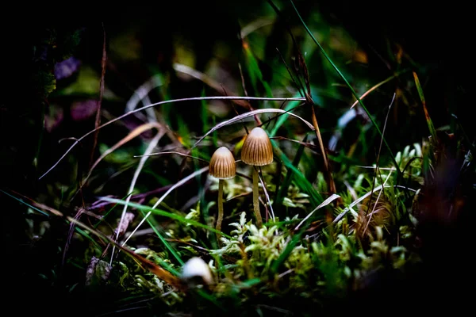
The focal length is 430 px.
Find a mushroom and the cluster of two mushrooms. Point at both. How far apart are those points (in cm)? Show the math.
Mushroom: pixel (257, 158), depth: about 17.0 cm
Cluster of two mushrooms: pixel (249, 157), depth: about 17.0 cm
Difference in the image plane: about 0.3 cm
Depth difference = 17.0 - 17.0 = 0.0 cm
Straight-line distance = sqrt(difference in the image plane^2 + depth difference^2) = sqrt(0.3^2 + 0.0^2) = 0.3 cm
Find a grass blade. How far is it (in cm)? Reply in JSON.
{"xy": [152, 105], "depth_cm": 16.8}
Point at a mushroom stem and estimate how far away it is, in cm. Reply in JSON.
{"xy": [256, 198], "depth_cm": 18.2}
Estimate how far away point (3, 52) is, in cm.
18.9
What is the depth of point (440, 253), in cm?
13.8
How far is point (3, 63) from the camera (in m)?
0.19
